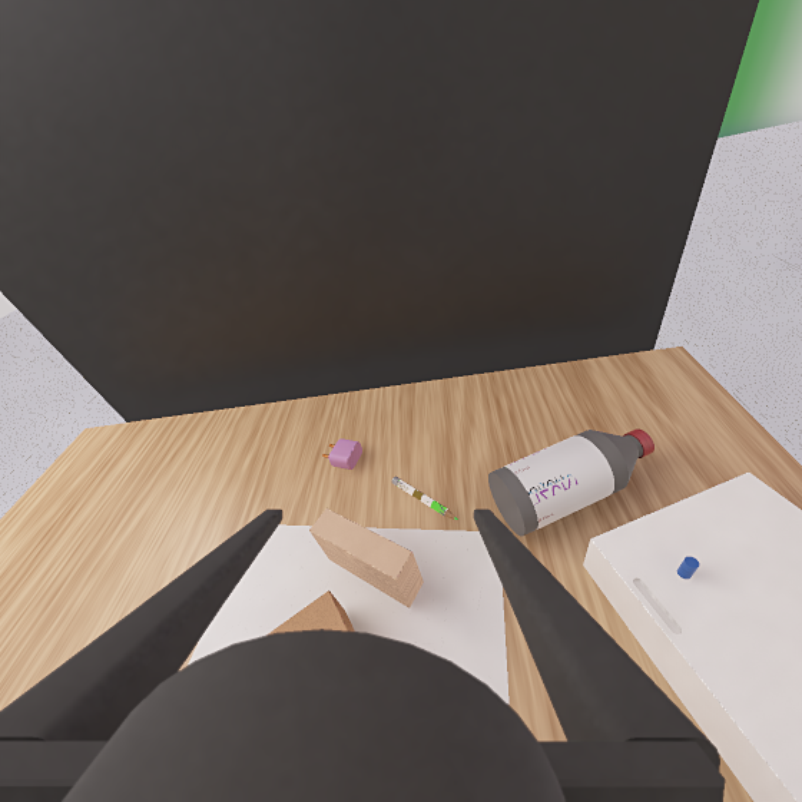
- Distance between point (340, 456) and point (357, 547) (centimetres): 16.9
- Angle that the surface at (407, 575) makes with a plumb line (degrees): 1
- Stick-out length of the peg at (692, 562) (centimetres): 2.0
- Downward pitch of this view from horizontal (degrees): 40
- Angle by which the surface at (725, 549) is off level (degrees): 0
